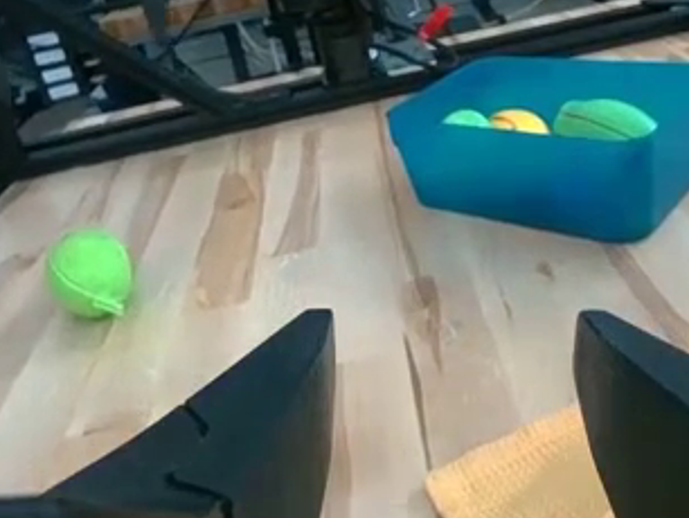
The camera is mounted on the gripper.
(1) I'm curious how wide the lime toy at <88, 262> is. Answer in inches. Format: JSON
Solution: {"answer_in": 1.9}
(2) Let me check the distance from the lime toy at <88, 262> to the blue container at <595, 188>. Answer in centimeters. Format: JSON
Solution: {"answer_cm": 30.9}
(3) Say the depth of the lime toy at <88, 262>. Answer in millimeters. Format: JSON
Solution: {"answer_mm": 454}
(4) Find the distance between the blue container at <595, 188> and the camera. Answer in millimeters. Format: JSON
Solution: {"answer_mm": 405}
